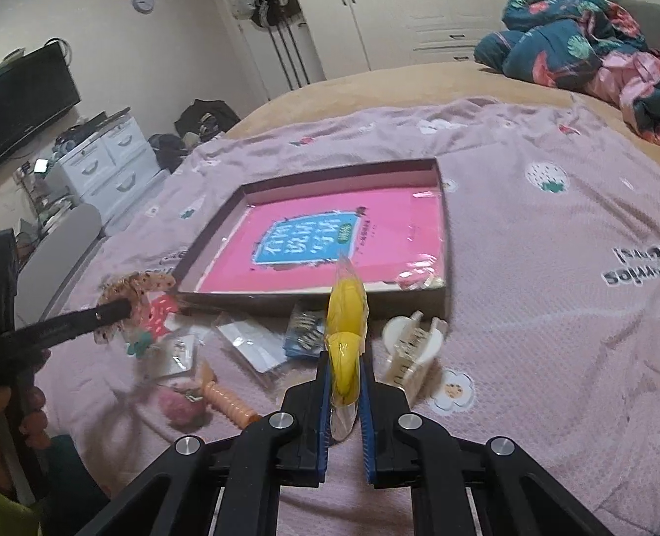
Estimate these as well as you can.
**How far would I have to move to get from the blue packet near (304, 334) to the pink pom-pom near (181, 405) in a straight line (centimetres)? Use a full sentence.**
A string stretched from the blue packet near (304, 334) to the pink pom-pom near (181, 405) would measure 12.0 centimeters.

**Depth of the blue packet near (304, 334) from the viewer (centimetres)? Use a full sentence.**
The blue packet near (304, 334) has a depth from the camera of 23.6 centimeters.

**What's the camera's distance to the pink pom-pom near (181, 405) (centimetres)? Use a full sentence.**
From the lens, the pink pom-pom near (181, 405) is about 20.5 centimeters away.

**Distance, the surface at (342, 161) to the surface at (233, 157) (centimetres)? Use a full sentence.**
The distance from the surface at (342, 161) to the surface at (233, 157) is 34.1 centimeters.

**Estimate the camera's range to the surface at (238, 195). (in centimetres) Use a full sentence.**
The camera's distance to the surface at (238, 195) comes out to 45.5 centimeters.

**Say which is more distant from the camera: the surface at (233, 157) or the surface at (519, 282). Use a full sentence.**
In terms of distance to the camera, between the surface at (233, 157) and the surface at (519, 282) the larger belongs to the surface at (233, 157).

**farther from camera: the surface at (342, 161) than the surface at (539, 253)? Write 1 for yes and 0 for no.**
1

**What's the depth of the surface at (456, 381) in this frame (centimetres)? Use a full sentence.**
The estimated depth of the surface at (456, 381) from the camera is 18.6 centimeters.

